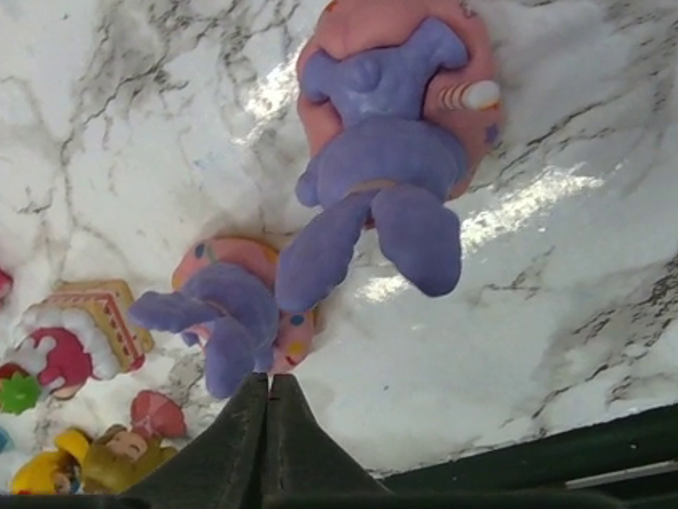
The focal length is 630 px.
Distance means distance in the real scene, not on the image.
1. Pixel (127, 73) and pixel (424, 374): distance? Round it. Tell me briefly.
About 16 cm.
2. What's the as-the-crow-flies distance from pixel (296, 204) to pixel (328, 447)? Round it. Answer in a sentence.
My estimate is 14 cm.
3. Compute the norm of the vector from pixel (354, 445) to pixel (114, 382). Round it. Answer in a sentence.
I'd say 14 cm.
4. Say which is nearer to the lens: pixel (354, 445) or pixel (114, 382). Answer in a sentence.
The nearer one is pixel (354, 445).
